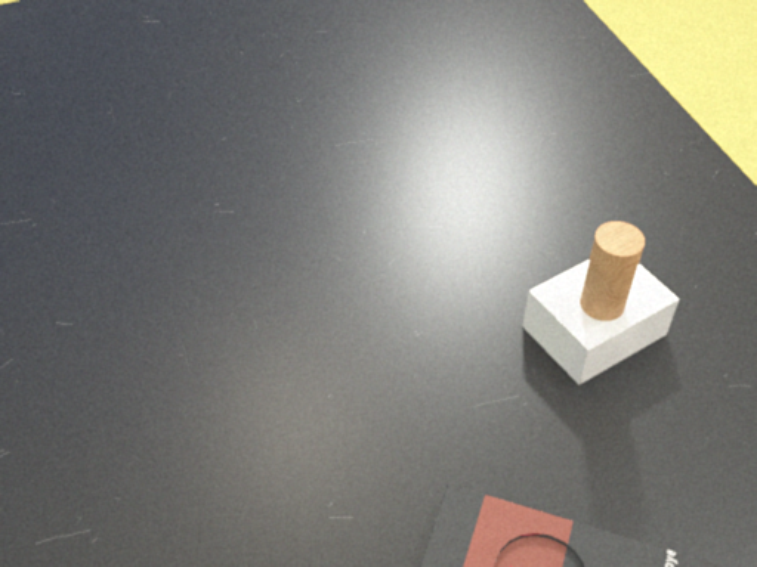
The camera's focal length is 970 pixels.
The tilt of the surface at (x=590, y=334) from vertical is 90 deg.
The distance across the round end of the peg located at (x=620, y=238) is 2.8 centimetres.
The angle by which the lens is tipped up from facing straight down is 42 deg.
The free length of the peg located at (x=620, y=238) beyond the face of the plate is 5.8 centimetres.
